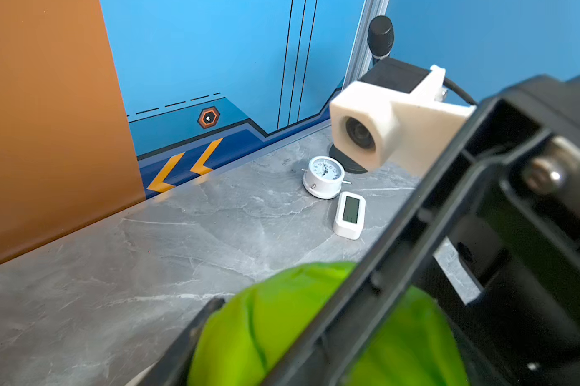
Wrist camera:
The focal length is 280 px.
Edge to edge, how wide is the round gauge?
0.08 metres.
how far between the small white display at pixel x=349, y=213 and the round gauge at pixel x=324, y=174
0.10 metres.
distance from camera to the small white display?
0.55 metres.
